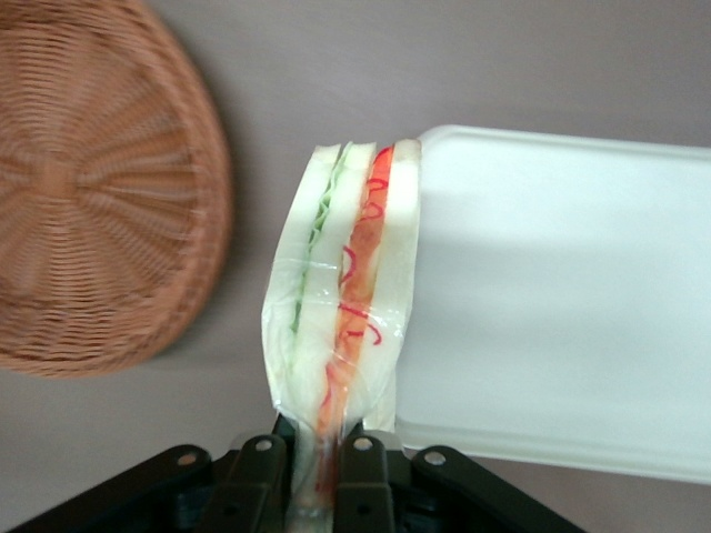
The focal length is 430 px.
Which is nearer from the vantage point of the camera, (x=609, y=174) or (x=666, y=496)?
(x=609, y=174)

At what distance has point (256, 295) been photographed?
0.355 meters

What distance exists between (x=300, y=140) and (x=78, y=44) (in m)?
0.167

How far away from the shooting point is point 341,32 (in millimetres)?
305

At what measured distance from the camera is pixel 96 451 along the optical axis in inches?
16.05

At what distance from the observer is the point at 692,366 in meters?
0.349

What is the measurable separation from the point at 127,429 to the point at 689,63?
1.771 feet

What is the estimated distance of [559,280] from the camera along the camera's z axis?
1.100 feet

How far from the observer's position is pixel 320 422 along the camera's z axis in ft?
0.410

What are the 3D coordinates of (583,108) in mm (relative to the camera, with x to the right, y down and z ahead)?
(161, -118, 307)

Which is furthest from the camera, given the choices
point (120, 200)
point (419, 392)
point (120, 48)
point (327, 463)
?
point (419, 392)

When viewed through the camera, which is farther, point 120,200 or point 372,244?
point 120,200

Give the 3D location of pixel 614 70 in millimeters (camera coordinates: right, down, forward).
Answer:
(180, -142, 300)

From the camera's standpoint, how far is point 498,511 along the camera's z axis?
9.0 cm

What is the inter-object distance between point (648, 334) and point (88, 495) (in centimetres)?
38.4

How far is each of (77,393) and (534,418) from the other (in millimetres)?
410

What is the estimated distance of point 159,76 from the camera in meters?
0.284

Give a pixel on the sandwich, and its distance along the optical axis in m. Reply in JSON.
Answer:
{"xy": [344, 289], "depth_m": 0.144}
